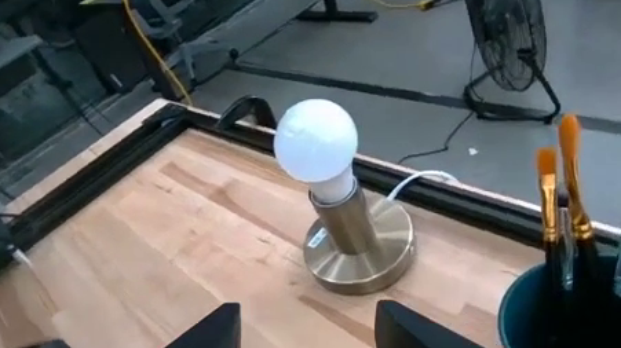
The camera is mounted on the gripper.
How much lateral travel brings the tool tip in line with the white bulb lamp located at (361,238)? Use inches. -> Right by 2.4 in.
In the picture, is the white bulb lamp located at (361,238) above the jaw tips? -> Yes.
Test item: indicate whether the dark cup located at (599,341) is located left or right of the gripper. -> Right.
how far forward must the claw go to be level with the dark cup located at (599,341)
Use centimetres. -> Around 8.2 cm.
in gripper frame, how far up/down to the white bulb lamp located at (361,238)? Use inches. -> Down by 2.8 in.
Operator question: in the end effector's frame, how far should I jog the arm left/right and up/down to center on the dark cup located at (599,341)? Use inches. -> Right by 5.6 in, then down by 2.4 in.
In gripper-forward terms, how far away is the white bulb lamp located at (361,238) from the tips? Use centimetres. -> Around 24.6 cm.
